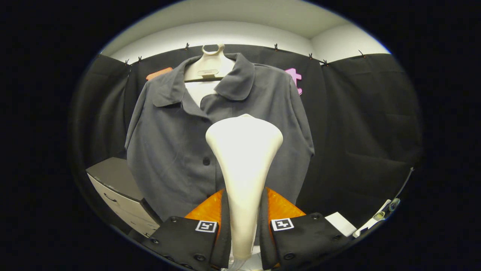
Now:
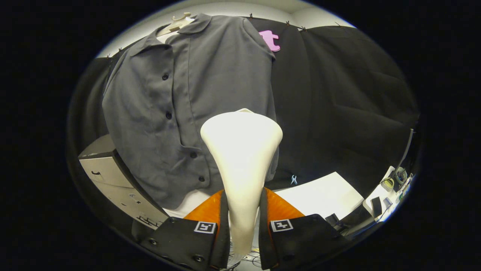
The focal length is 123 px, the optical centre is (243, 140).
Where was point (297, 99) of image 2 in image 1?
hidden
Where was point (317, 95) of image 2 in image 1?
[331, 142]
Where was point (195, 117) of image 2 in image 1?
hidden
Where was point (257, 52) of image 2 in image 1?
[303, 146]
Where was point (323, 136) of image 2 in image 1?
[331, 182]
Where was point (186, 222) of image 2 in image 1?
on the gripper
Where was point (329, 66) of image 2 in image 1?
[346, 112]
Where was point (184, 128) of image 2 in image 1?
hidden
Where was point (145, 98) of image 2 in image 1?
[183, 171]
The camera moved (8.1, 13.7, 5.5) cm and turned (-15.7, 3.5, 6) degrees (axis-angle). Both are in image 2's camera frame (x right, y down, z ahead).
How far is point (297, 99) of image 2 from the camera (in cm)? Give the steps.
Match in image 1: hidden, so can't triangulate
Depth by eye ≈ 90.3 cm
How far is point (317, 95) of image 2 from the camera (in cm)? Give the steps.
Match in image 1: (331, 142)
Lens distortion: too large to triangulate
Depth by eye ≈ 84.7 cm
